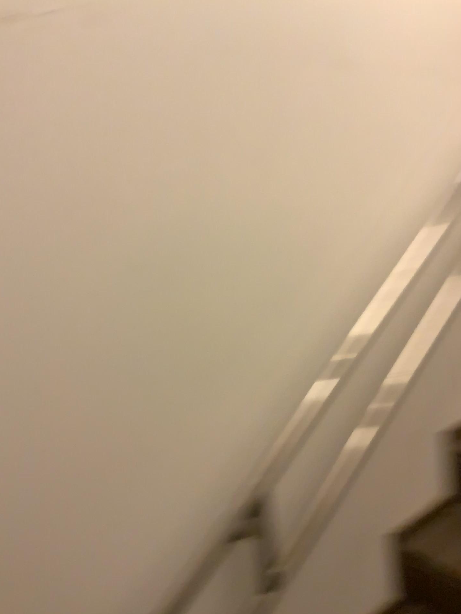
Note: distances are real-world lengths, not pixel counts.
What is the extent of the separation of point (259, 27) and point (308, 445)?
0.88 m

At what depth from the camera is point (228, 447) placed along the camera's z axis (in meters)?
1.02

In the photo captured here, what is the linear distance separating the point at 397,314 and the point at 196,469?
64 cm

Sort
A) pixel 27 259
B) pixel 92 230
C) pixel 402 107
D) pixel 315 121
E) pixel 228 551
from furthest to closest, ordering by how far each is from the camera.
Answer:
pixel 402 107 > pixel 315 121 > pixel 228 551 > pixel 92 230 > pixel 27 259

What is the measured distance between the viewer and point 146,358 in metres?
0.91

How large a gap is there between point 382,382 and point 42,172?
36.2 inches

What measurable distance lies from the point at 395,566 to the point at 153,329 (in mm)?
949

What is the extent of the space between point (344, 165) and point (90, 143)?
0.60m

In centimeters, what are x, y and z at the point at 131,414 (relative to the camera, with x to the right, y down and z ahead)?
(-17, 19, 89)

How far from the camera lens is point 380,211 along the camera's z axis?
4.10 feet

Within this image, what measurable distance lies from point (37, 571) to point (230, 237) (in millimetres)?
658

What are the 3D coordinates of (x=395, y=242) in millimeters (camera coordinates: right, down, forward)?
(412, -161, 1287)

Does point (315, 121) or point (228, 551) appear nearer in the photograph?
point (228, 551)

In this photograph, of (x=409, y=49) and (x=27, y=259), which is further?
(x=409, y=49)

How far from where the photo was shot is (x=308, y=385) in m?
1.14

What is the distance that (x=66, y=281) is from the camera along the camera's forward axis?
821mm

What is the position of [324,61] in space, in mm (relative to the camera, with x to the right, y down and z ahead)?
(207, -538, 1119)

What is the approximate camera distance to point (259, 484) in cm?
107

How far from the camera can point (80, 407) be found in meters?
0.84

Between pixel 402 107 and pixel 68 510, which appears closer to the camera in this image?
pixel 68 510

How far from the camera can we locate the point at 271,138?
1046 mm

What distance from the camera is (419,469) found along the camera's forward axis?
1.39 metres

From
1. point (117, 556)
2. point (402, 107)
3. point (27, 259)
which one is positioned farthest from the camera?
point (402, 107)
